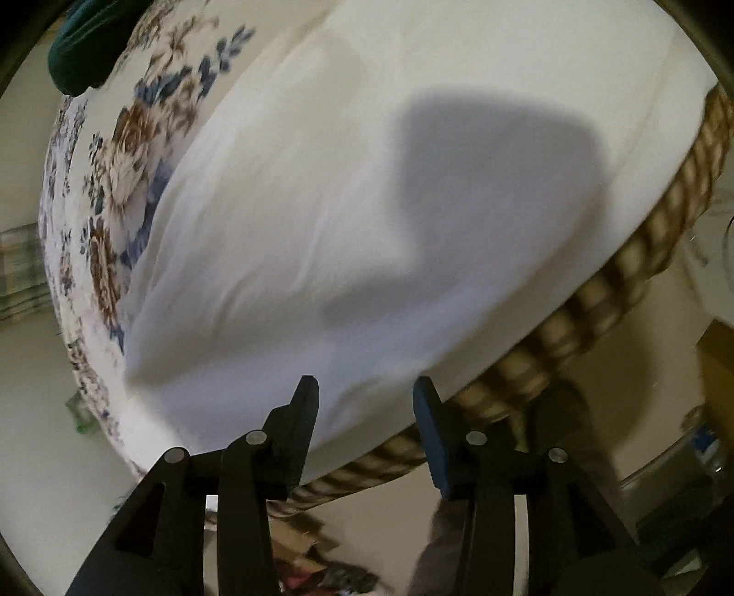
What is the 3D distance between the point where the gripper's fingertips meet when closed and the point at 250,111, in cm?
17.0

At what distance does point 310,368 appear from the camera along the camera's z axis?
17.6cm

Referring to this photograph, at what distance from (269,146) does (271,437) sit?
0.144 metres

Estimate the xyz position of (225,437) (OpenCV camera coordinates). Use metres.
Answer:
(-0.135, 0.120, 0.224)

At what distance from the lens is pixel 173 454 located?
0.204ft

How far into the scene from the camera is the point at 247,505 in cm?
5.0

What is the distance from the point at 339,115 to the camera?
0.392 feet

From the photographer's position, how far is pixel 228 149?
13.4cm

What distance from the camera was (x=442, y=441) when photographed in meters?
0.076

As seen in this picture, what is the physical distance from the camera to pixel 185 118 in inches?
6.86

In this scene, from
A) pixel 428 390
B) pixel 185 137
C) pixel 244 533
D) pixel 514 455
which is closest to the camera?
pixel 244 533

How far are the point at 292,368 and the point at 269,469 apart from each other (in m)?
0.116

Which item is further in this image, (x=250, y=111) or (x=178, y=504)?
(x=250, y=111)

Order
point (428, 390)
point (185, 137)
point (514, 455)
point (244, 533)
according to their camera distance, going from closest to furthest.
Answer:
point (244, 533), point (514, 455), point (428, 390), point (185, 137)

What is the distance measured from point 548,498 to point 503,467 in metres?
0.017

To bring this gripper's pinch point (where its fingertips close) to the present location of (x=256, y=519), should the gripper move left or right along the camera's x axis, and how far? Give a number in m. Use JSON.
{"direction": "left", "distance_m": 0.026}

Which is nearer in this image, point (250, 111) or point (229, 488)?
point (229, 488)

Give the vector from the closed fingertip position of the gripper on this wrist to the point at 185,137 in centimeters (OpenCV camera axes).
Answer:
(-16.8, -19.7, 5.1)

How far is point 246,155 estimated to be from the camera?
0.439ft

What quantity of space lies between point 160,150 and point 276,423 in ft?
0.965

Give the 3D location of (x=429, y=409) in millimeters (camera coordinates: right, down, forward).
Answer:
(22, 34, 92)

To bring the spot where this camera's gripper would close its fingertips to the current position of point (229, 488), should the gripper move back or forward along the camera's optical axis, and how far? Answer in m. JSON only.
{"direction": "back", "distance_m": 0.075}

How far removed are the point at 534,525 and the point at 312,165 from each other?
17.4cm

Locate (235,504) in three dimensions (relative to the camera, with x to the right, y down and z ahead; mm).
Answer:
(-31, 46, 50)

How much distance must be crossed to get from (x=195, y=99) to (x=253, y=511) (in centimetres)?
29.9

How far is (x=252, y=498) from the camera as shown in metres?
0.053
